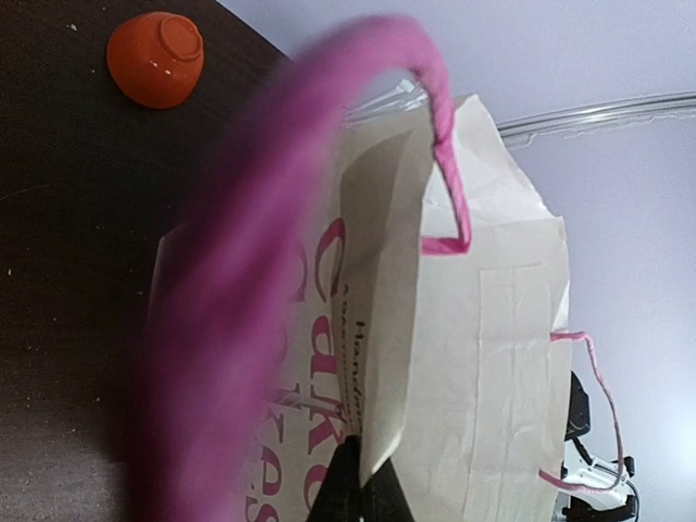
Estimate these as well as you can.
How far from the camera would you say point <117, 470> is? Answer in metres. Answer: 0.232
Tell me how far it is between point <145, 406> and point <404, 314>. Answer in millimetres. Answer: 280
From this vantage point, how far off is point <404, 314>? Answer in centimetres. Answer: 8.6
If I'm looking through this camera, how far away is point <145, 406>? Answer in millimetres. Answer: 260
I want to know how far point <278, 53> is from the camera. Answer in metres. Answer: 0.516
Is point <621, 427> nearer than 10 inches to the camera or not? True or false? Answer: false
